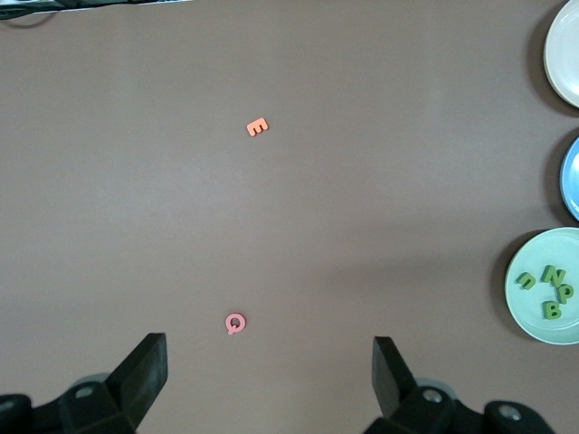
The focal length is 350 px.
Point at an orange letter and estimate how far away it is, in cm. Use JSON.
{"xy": [258, 127], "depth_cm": 58.3}
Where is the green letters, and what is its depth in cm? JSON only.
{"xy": [546, 274], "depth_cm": 59.0}
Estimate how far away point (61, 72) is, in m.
0.582
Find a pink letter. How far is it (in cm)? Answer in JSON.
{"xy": [236, 322], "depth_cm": 60.2}
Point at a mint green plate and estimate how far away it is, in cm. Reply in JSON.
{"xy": [529, 312], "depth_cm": 59.8}
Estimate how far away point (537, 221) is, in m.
0.598
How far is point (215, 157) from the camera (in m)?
0.591
